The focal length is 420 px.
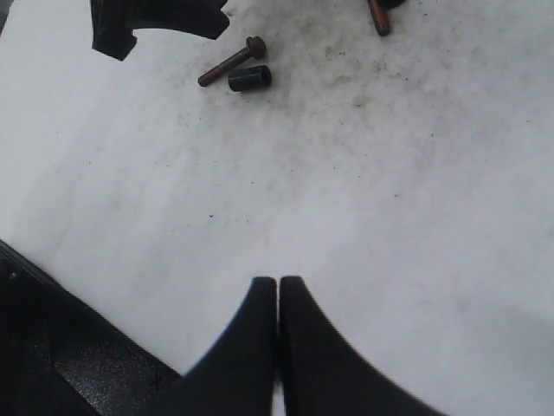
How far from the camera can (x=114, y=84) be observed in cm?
48.2

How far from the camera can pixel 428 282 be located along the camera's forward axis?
257mm

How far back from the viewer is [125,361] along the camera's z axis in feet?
1.192

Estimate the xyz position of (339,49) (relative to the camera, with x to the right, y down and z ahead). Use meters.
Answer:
(0.049, -0.109, 0.332)

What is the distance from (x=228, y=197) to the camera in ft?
1.167

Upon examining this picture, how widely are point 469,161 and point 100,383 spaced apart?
0.348 meters

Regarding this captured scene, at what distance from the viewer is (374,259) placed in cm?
27.7

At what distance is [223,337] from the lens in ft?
0.275

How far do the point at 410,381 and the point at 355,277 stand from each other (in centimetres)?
6.8

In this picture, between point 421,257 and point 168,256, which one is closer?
point 421,257

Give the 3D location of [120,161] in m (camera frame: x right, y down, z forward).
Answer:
(-0.164, -0.029, 0.443)

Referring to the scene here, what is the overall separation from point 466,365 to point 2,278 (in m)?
0.489

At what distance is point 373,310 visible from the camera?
10.63 inches

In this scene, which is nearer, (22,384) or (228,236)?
(228,236)

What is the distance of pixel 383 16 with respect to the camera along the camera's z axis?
0.309m

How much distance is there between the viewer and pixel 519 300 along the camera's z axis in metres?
0.230

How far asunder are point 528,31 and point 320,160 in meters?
0.153

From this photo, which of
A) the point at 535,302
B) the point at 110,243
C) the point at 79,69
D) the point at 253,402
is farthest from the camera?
the point at 79,69

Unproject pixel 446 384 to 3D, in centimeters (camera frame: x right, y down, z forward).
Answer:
(9.5, 10.9, 23.9)

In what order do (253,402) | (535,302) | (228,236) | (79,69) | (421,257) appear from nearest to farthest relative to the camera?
(253,402) < (535,302) < (421,257) < (228,236) < (79,69)

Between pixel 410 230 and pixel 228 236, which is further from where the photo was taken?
pixel 228 236

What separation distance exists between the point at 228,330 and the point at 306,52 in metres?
0.299

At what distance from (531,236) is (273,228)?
0.168 m
